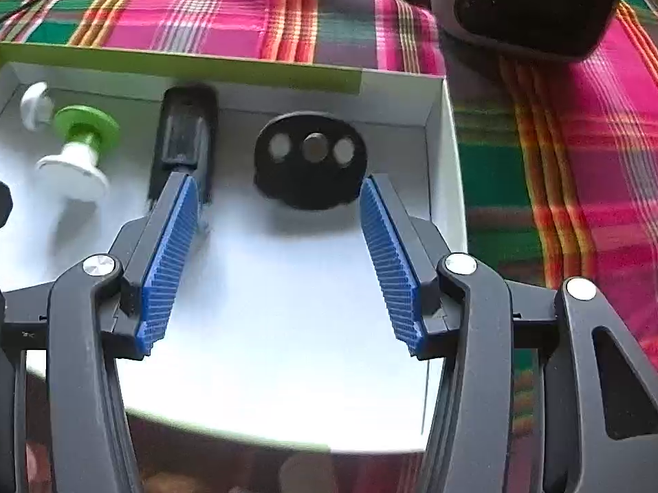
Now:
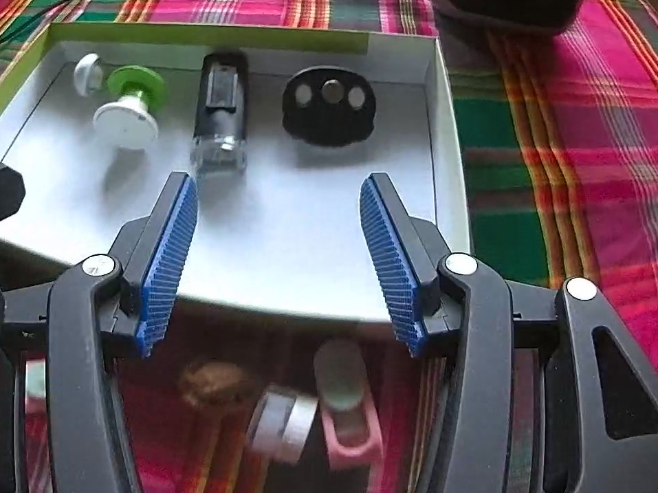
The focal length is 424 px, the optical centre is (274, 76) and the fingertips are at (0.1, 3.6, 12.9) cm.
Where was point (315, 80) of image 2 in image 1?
[294, 130]
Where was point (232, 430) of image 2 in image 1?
out of view
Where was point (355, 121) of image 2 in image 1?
[342, 179]
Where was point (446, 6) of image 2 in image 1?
[454, 27]
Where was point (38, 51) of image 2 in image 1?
out of view
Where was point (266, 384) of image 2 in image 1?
[228, 489]
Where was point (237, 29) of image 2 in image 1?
[205, 60]
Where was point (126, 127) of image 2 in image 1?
[72, 182]
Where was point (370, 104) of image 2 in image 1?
[360, 158]
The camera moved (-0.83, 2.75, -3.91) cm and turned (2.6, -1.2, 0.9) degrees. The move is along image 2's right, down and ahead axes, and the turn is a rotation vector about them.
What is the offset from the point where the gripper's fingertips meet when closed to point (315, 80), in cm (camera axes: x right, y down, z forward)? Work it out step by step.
Same point in image 1: (294, 130)
Lens distortion: small
With the camera's turn undone = (294, 130) rotated by (-2.6, 1.2, -0.9) degrees = (304, 149)
Disparity in y = 149 - 80 = 69 px
Pixels from centre = 149 - 76 = 73 px
Depth = (focal length · move down - pixels from centre · move ahead) / disparity = (424 · 2.75 - 73 · (-3.91)) / 69 = (1166 - (-285.43)) / 69 = 1451.43 / 69 = 21.0 cm
Right of the camera = (x - centre x) · depth / focal length = (315 - 274) · 21.0 / 424 = 2.0 cm
Down from the camera = (y - centre y) · depth / focal length = (80 - 76) · 21.0 / 424 = 0.2 cm
From the fingertips = (right, down, depth) - fingertips = (2.0, 0.2, 21.0) - (0.1, 3.6, 12.9) = (1.9, -3.4, 8.1) cm
Between the fingers? no
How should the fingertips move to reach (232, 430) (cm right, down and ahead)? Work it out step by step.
Same point in image 1: out of view, so can't triangulate
Depth ≈ 11.5 cm
Right of the camera ≈ -1.6 cm
Down from the camera ≈ 13.1 cm
From the fingertips = (right, down, depth) - fingertips = (-1.6, 13.1, 11.5) - (0.1, 3.6, 12.9) = (-1.7, 9.5, -1.4) cm
Between the fingers? no
